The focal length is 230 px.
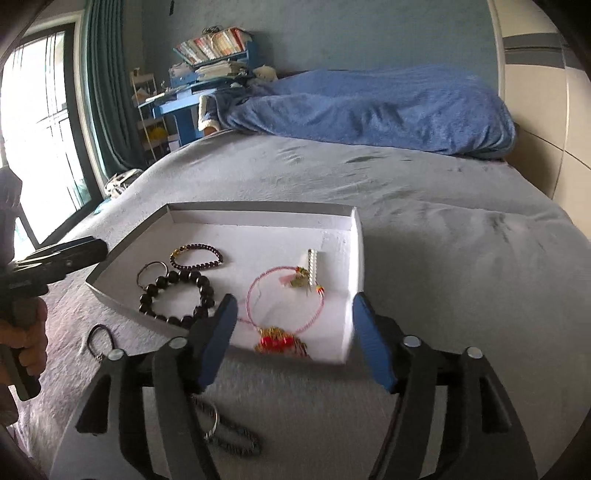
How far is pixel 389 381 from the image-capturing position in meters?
0.06

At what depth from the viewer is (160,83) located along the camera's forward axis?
147.8 cm

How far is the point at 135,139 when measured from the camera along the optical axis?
1530mm

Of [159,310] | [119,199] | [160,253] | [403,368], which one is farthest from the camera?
[119,199]

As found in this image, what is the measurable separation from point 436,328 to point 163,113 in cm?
190.6

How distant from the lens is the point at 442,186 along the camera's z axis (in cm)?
39.7

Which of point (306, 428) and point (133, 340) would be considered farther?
point (133, 340)

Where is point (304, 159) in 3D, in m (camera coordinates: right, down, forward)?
(0.028, -0.209, 0.548)

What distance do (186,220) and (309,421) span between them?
319mm

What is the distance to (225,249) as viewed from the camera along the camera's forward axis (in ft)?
0.90

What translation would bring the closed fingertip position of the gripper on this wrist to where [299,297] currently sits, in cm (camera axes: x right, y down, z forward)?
(0.5, 1.3, 7.5)

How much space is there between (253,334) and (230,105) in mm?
1054

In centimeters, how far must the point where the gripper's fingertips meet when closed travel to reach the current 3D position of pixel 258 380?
7.1

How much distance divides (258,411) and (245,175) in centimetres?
45.9

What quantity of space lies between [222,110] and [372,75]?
0.73 m

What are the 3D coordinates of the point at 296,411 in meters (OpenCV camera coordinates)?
(0.002, 0.114, 0.123)

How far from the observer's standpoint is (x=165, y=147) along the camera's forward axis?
1.82m

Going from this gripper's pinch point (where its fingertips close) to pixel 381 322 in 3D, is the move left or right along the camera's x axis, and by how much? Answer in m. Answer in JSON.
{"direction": "right", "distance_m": 0.036}

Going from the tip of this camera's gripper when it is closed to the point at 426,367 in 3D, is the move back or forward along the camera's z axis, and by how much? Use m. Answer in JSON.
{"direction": "back", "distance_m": 0.072}

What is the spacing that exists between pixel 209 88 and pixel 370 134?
3.528ft

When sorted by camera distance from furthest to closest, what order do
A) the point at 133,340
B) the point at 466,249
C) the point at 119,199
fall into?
the point at 119,199, the point at 466,249, the point at 133,340

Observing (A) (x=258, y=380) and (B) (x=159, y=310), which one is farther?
(B) (x=159, y=310)

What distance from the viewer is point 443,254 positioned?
0.23 m

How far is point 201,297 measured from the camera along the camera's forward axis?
0.648ft

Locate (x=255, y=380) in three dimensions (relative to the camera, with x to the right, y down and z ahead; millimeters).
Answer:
(-27, 101, 143)

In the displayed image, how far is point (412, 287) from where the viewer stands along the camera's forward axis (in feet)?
0.66

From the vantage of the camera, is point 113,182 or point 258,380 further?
point 113,182
